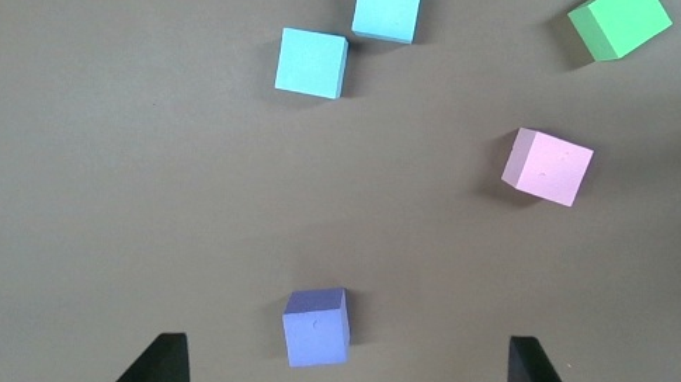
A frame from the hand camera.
(1) Working leftmost-first in the camera view, which should be grasped before the other, the light blue cube at (316, 325) or the pink block at (548, 166)?
Solution: the light blue cube
(2) A tray lid slides in from the camera's right side. Which is hidden last: the light blue cube at (316, 325) or the pink block at (548, 166)?
Solution: the light blue cube
